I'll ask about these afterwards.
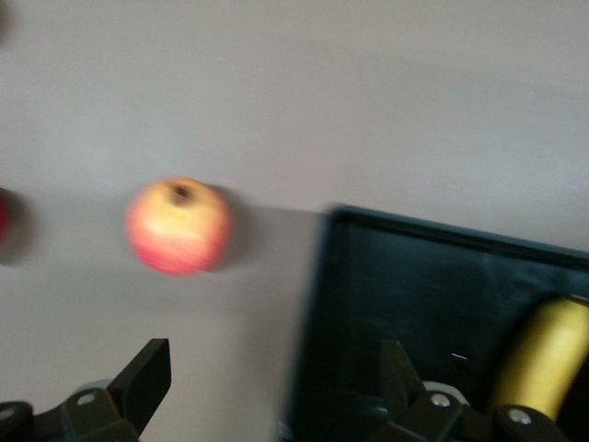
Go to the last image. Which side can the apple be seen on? left
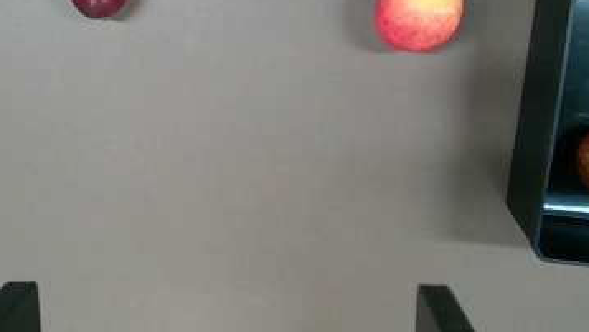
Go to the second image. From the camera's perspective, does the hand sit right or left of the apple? left
